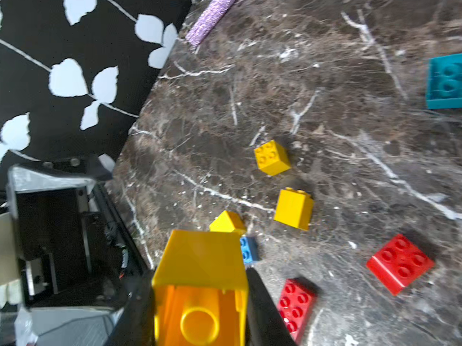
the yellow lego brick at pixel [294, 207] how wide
4.3 cm
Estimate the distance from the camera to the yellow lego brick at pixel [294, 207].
30.2 cm
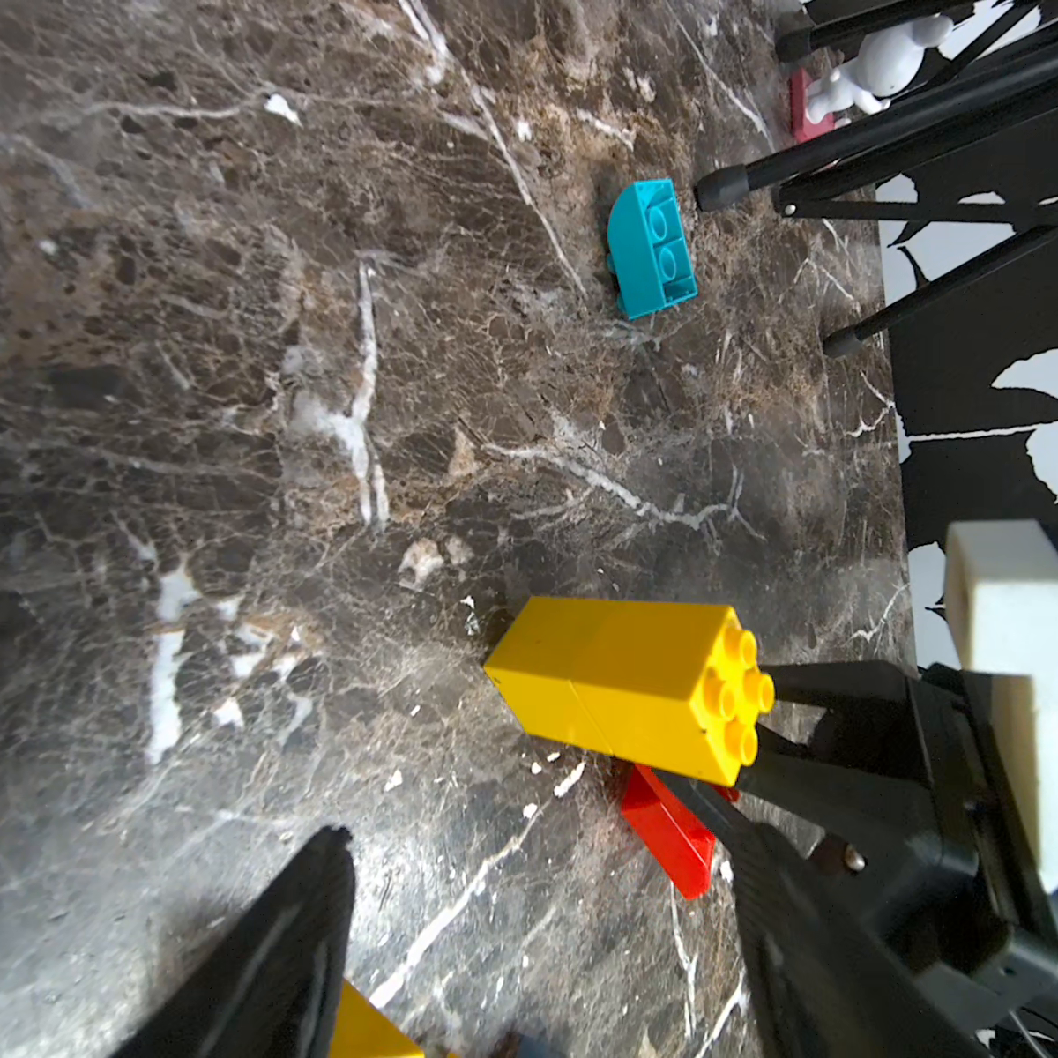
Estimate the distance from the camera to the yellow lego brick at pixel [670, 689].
14.9 cm
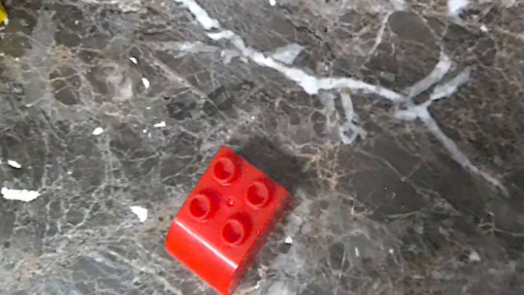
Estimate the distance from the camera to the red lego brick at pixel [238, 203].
20.8 cm
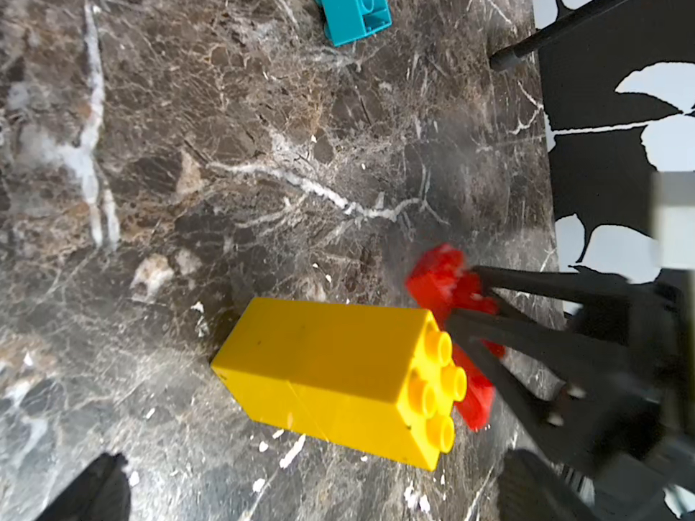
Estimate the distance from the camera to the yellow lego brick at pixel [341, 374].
14.5 cm
